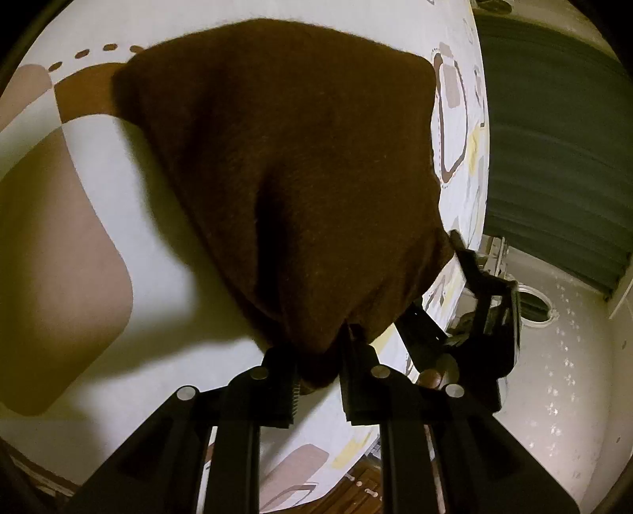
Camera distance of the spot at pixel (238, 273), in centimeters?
8.5

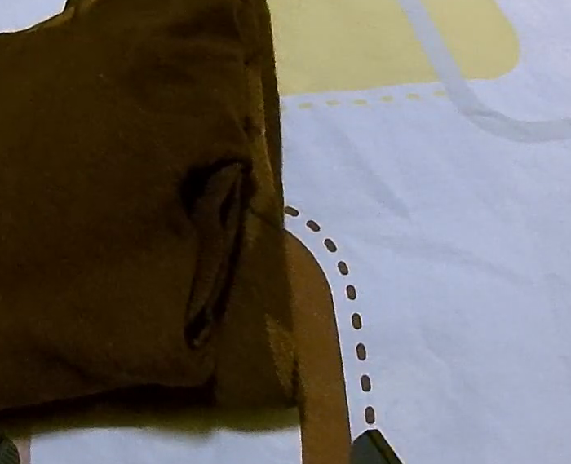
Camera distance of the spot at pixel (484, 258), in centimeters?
20.3

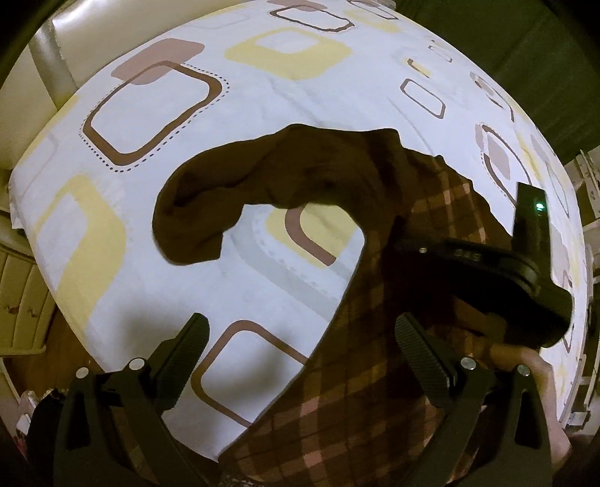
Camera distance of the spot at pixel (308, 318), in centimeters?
21.0

